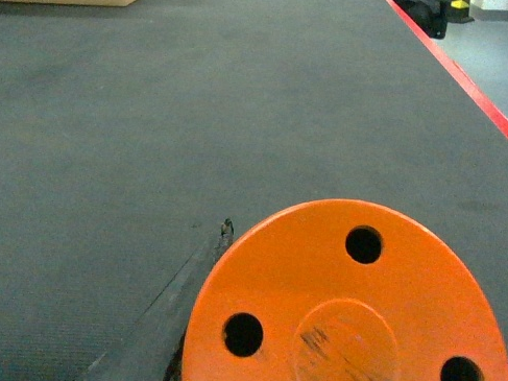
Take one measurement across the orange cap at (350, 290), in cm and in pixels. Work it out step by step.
Actual size ≈ 4.3 cm
Edges: (200, 290), (482, 290)
Apparent size = 482 − 200 = 282 px
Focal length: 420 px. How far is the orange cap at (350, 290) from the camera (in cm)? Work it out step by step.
Distance = focal length × actual size ÷ apparent size = 420 × 4.3 ÷ 282 = 6.4 cm
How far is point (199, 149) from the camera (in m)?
0.543
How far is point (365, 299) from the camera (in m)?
0.065
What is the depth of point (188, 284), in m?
0.072
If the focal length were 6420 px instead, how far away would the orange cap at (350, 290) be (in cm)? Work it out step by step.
Distance = focal length × actual size ÷ apparent size = 6420 × 4.3 ÷ 282 = 97.9 cm
